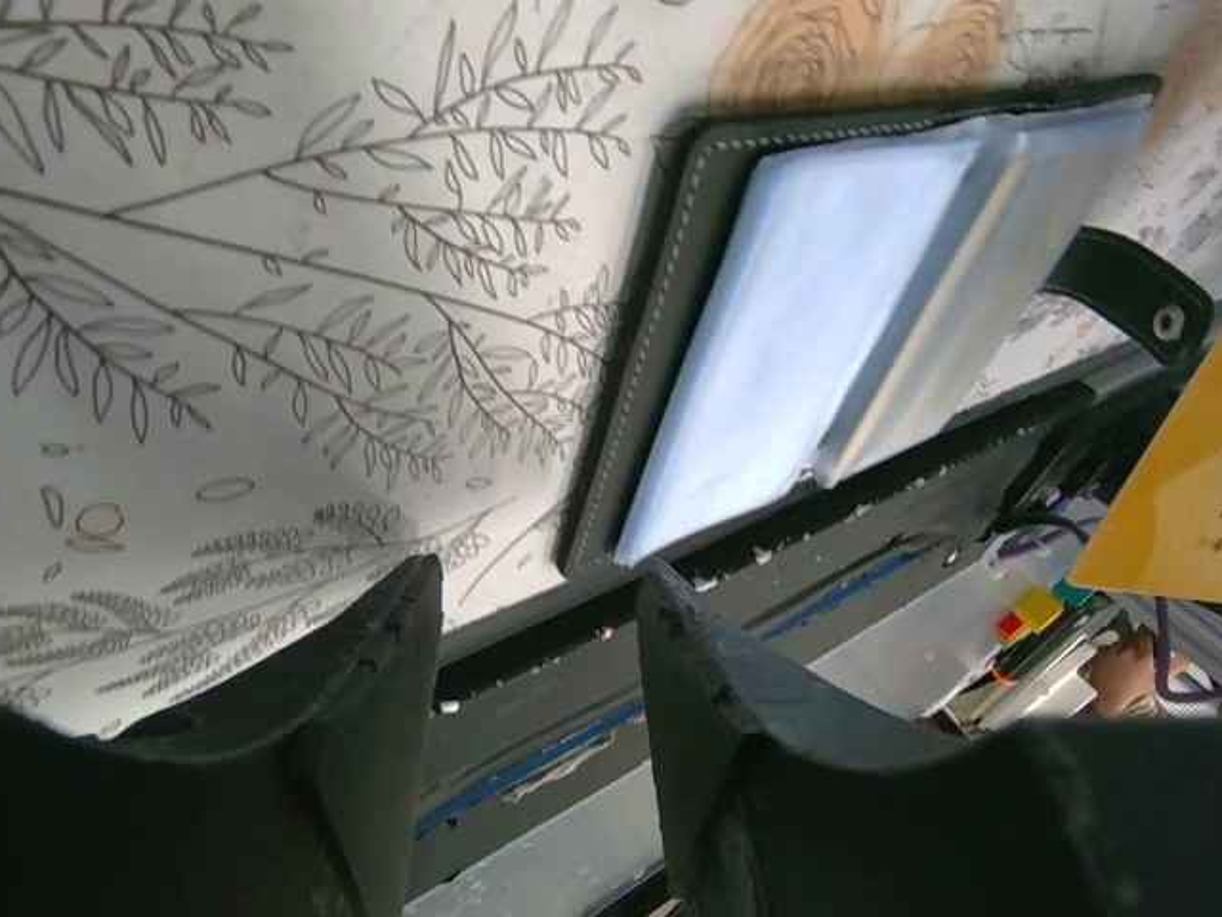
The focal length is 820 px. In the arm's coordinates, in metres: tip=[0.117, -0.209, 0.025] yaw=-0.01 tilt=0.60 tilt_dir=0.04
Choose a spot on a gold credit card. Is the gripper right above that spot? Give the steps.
Gold credit card: pixel (1192, 543)
Going straight down, the gripper lands at: (487, 513)
Offset right in the image ≈ 0.145 m
Offset up in the image ≈ -0.031 m
Image right, in the arm's axes = (cos(yaw), sin(yaw)) = (cos(-0.01), sin(-0.01)) = (1.000, -0.010)
Image up, in the arm's axes = (-sin(yaw), cos(yaw)) = (0.010, 1.000)
Move = offset right × image right + offset up × image up = 0.145 × (1.000, -0.010) + (-0.031) × (0.010, 1.000) = (0.145, -0.032) m
New position = tip + move = (0.117, -0.209) + (0.145, -0.032) = (0.262, -0.241) m
Length of the move = √(0.145² + (-0.032)²) = 0.148 m
Lined up (within 0.02 m)? 0.148 ≥ 0.02, so no
